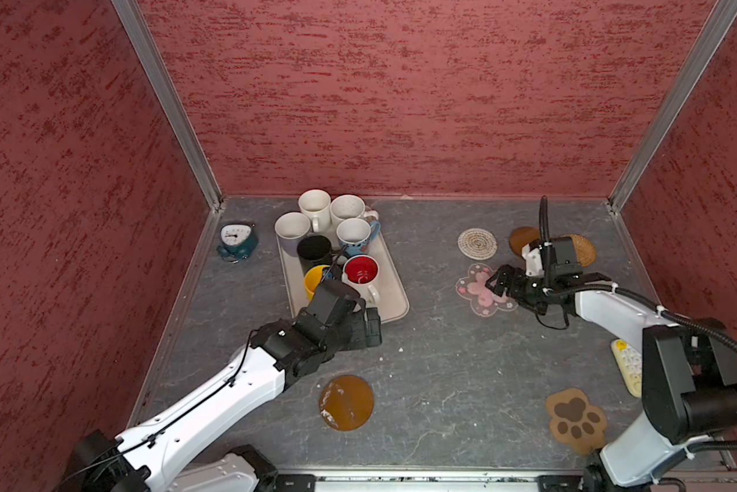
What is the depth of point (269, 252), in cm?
112.0
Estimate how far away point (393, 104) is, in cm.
101.8
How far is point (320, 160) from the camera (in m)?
1.17
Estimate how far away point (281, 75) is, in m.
0.97
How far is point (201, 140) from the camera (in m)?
1.13
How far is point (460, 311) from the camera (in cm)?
100.6
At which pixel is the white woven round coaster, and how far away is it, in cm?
(478, 244), 112.9 cm
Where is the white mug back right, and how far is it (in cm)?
(344, 207), 113.2 cm
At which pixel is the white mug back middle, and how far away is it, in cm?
(316, 204), 112.4 cm
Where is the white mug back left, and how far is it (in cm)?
(291, 226), 107.8 cm
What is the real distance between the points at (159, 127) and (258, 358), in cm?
73.4
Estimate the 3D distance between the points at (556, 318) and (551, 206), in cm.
36.8
